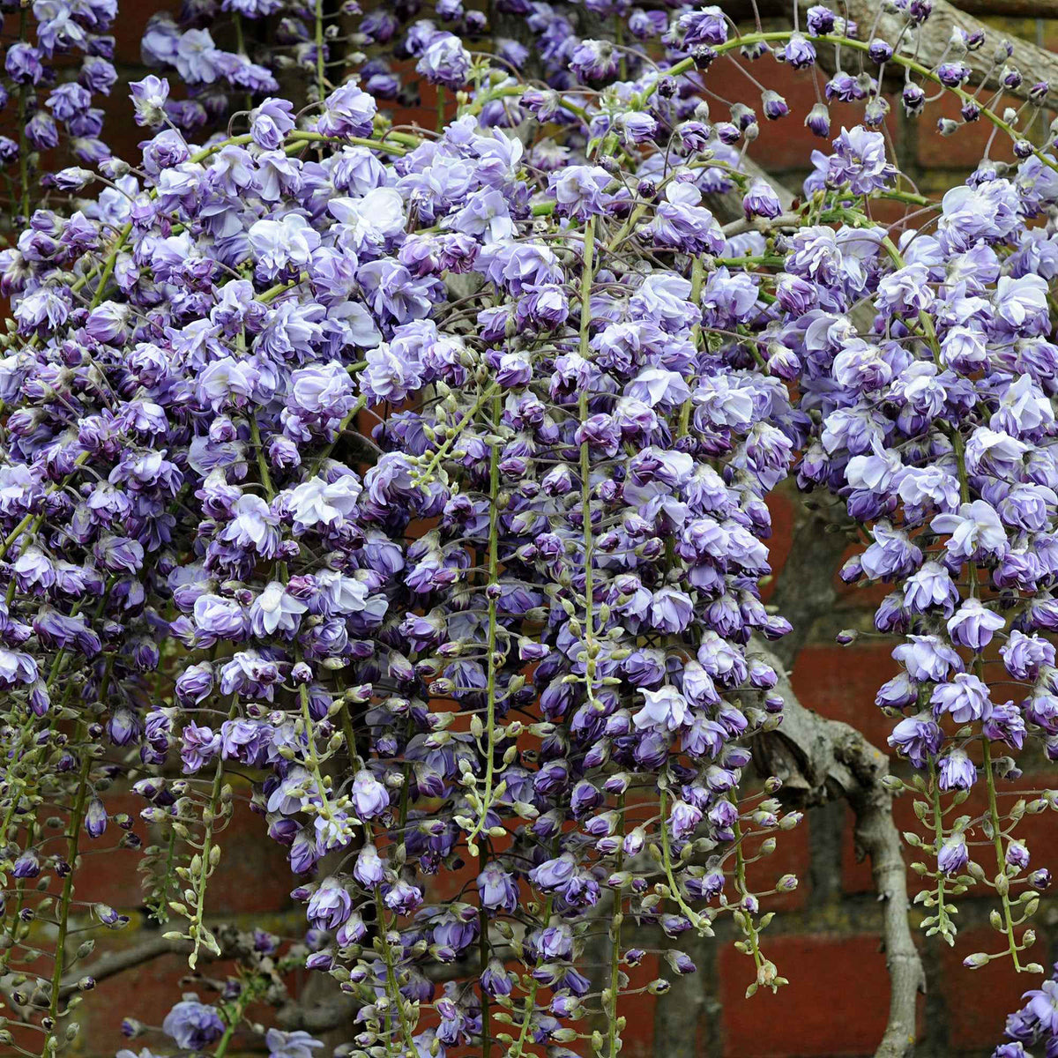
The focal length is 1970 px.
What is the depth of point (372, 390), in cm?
73.8
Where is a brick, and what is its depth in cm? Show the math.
Pixel: (980, 989)
Edges: (968, 1048), (994, 930)
Span in pixels = √((994 − 968)² + (1048 − 930)²) = 121 px
True span ≈ 7.0 cm
Depth = focal length × true span ÷ span in pixels = 1970 × 7.0 ÷ 121 = 114.0 cm
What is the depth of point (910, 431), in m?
0.757
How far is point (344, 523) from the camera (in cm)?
72.0
